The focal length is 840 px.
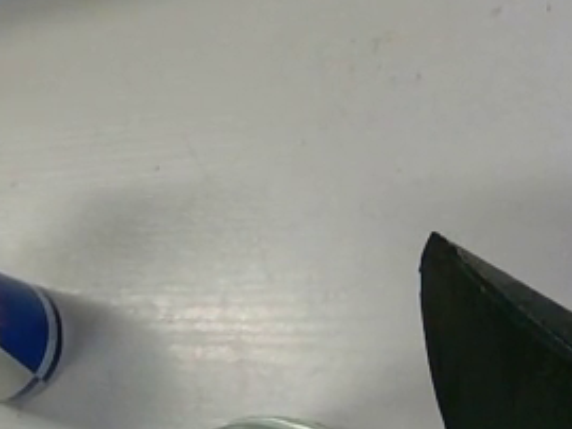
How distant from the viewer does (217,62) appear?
37.7 cm

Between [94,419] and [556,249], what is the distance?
0.195 metres

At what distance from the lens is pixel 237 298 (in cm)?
34.7

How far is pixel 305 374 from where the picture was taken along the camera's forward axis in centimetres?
33.3

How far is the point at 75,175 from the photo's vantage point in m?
0.379

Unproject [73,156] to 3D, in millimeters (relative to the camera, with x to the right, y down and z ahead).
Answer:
(-99, -27, 382)

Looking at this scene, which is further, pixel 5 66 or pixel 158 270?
pixel 5 66

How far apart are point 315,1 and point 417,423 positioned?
184 millimetres

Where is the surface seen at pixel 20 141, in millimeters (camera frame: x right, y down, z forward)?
(-128, -35, 391)

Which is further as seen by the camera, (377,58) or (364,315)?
(377,58)

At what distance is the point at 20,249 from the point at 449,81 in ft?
0.667

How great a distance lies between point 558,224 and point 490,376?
0.736 feet

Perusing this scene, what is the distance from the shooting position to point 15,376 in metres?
0.330

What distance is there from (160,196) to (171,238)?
20mm

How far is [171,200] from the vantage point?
1.198 feet

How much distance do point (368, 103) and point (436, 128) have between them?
3.0 cm

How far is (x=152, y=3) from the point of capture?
394 millimetres

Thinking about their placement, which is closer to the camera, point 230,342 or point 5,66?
point 230,342

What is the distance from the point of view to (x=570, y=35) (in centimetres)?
34.3

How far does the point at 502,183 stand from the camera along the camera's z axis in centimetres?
33.5

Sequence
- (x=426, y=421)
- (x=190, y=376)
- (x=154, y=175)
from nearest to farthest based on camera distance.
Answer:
(x=426, y=421), (x=190, y=376), (x=154, y=175)

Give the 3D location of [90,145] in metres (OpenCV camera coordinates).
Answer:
(-0.091, -0.032, 0.382)

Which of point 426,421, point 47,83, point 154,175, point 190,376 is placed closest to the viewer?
point 426,421
